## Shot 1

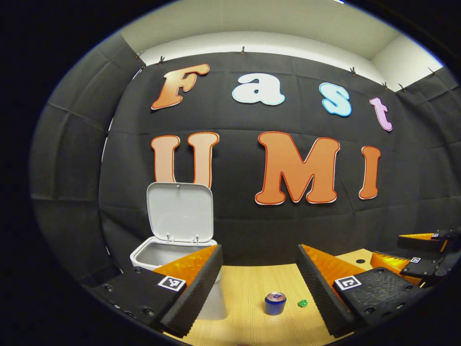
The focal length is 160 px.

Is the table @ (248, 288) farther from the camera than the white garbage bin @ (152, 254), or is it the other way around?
The table, it's more distant.
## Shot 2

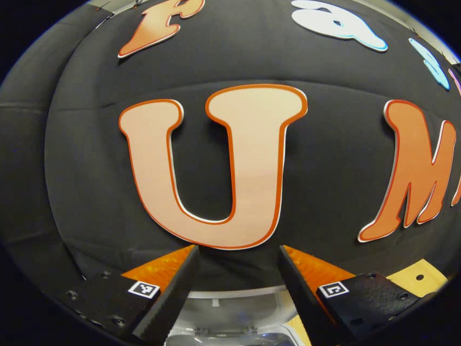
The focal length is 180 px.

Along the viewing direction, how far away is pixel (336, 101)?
20.5 centimeters from the camera.
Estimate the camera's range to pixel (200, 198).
Roughly 29.7 centimeters from the viewpoint.
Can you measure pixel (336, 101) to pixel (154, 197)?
That's roughly 37.8 centimeters.
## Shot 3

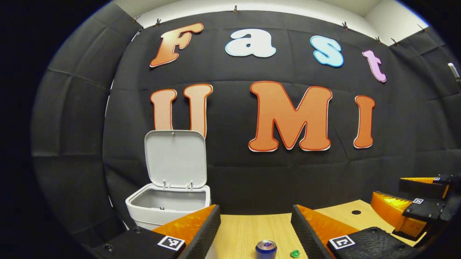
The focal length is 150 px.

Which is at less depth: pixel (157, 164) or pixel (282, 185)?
pixel (157, 164)
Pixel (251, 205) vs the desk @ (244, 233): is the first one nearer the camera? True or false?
False
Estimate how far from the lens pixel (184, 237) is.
Close to 7.4 centimeters.
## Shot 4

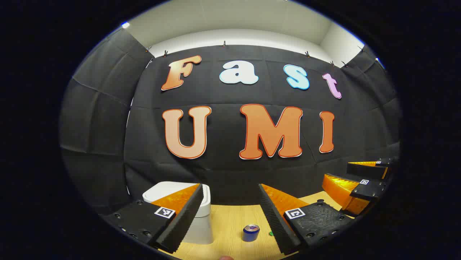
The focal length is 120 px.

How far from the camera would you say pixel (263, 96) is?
Depth: 60.6 centimeters.
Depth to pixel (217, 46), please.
I'd say 69.1 centimeters.
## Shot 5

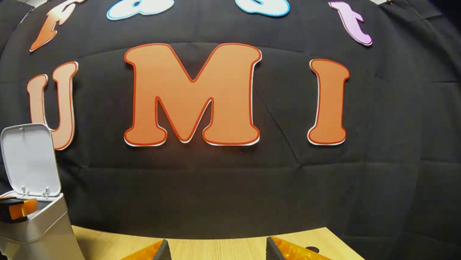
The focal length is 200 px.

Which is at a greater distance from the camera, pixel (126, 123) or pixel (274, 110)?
Pixel (274, 110) is deeper.
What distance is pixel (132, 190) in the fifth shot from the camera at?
The depth is 54.0 centimeters.
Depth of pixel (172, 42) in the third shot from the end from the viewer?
Approximately 68.5 centimeters.
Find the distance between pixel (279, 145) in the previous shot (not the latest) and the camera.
It's about 58.4 centimeters away.
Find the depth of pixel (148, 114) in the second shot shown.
27.5 centimeters or so.
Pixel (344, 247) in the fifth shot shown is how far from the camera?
Pixel (344, 247) in the fifth shot shown sits about 54.4 centimeters away.
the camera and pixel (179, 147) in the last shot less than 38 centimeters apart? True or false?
False
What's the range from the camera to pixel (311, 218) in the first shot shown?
58.2 centimeters, roughly.
